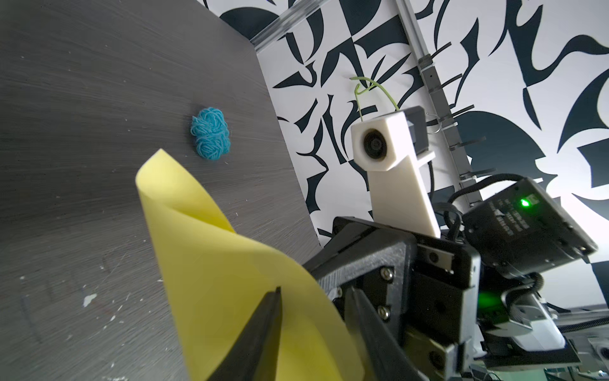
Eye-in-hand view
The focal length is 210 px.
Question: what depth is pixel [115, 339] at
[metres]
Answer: about 0.214 metres

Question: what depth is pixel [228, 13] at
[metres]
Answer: about 0.609 metres

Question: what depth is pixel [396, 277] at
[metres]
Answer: about 0.122 metres

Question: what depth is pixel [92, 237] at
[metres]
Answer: about 0.222 metres

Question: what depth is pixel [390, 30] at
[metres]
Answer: about 0.616 metres

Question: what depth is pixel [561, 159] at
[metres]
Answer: about 0.490 metres

